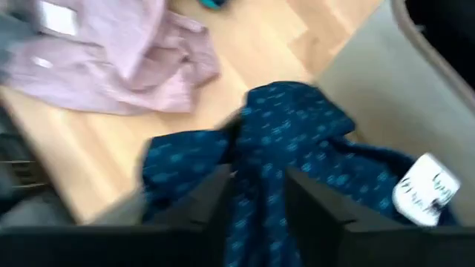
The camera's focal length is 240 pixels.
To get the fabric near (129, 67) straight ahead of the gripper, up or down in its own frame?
up
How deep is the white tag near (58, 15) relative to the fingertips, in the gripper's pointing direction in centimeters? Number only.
29.7
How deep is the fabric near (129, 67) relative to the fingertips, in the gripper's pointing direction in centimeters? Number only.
24.8
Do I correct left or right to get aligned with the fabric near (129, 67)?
left
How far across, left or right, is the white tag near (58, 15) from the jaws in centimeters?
27.7 to the left
